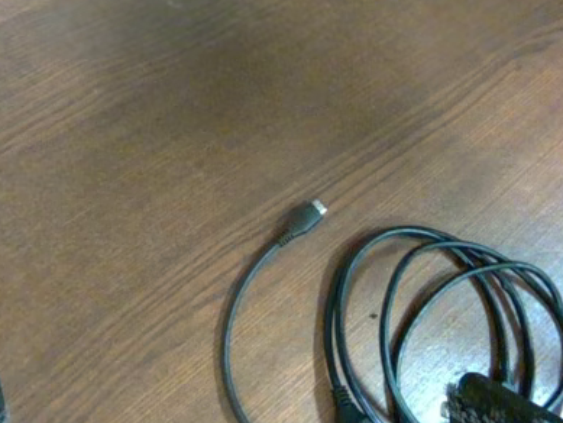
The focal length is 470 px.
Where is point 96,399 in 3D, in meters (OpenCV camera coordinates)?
(-0.109, 0.110, 0.263)

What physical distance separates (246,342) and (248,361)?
1.2 centimetres

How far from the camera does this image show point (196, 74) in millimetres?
372

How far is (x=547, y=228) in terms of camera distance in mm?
400

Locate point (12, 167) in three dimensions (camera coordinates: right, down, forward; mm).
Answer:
(-183, -30, 304)

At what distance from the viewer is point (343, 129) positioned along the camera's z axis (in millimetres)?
387

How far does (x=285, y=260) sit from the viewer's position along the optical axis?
329 millimetres

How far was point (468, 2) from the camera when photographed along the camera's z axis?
1.604 ft

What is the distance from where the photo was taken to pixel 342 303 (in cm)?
32.1

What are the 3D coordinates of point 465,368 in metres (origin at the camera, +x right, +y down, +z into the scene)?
(0.126, 0.109, 0.332)

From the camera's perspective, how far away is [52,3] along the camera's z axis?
1.197ft

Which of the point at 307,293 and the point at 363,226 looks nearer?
the point at 307,293

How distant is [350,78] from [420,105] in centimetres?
6.4

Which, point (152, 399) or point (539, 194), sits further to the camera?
point (539, 194)

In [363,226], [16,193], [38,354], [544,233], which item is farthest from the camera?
[544,233]

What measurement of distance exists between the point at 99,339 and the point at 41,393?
4.3 centimetres

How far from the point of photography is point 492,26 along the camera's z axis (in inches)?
19.01

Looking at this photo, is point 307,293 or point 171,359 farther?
point 307,293

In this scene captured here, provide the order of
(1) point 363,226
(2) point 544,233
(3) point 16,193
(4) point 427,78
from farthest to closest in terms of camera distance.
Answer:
(4) point 427,78
(2) point 544,233
(1) point 363,226
(3) point 16,193

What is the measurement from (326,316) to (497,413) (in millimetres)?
238

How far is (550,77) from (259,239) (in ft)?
1.112

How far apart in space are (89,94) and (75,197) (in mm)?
84

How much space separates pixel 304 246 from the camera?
0.337 m
